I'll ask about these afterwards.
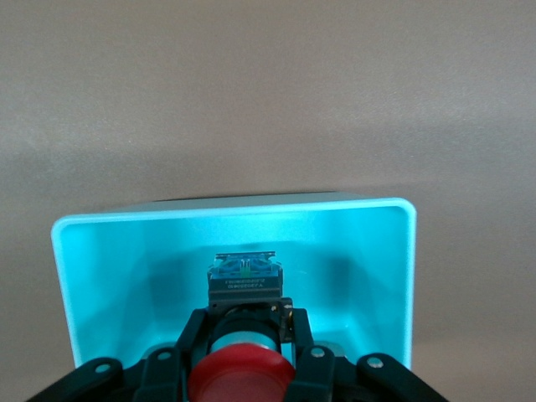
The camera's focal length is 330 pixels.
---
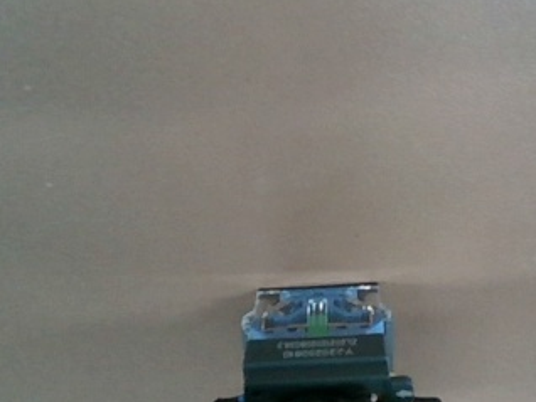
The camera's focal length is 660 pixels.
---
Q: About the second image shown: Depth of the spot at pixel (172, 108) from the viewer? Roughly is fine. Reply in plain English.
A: Maybe 157 mm.
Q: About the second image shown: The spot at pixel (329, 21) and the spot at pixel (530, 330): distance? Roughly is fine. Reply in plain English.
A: It comes to 103 mm.
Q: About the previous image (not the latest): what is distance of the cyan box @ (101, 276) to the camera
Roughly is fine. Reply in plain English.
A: It's about 168 mm away.
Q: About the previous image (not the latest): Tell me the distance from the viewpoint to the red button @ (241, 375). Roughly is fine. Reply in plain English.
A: It's roughly 100 mm from the lens.
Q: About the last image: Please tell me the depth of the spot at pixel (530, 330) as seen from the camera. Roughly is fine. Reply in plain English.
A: The camera is 178 mm from the spot at pixel (530, 330).
